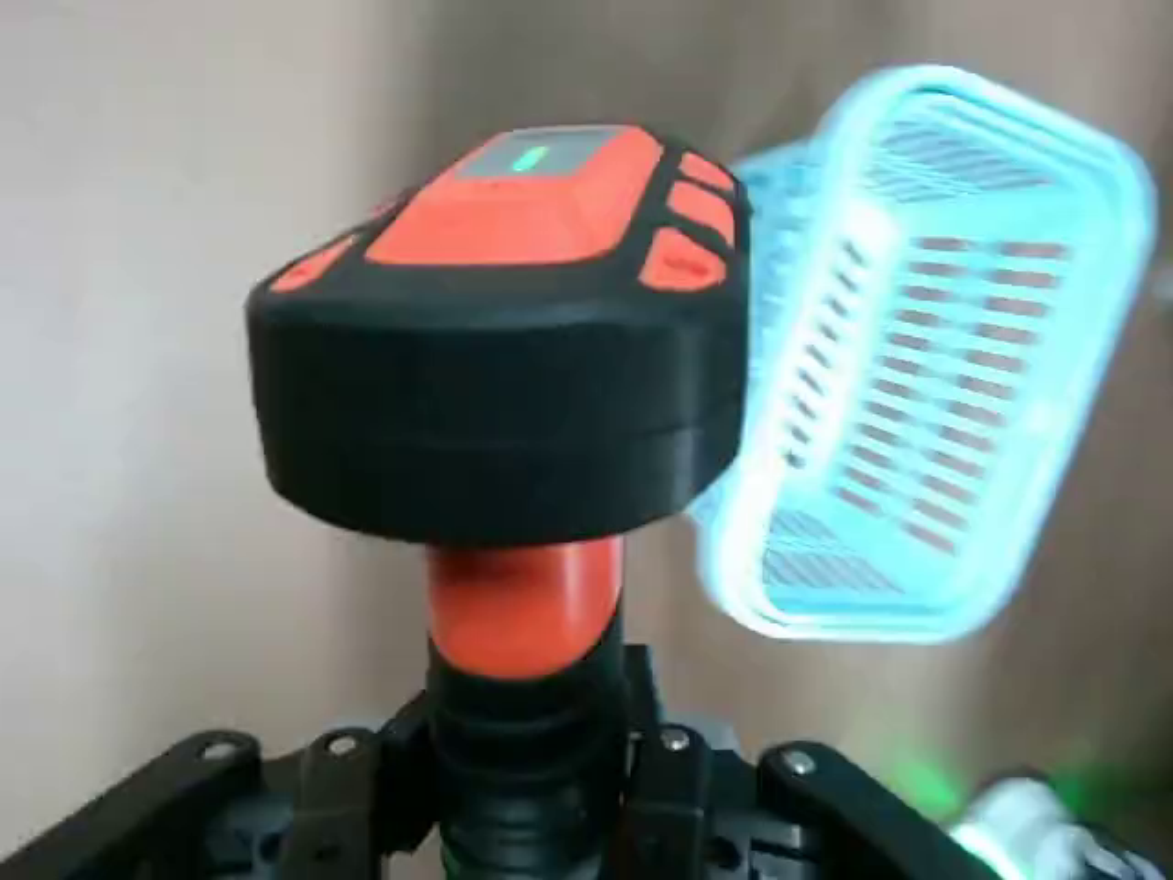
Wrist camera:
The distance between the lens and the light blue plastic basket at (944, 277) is 502 mm.
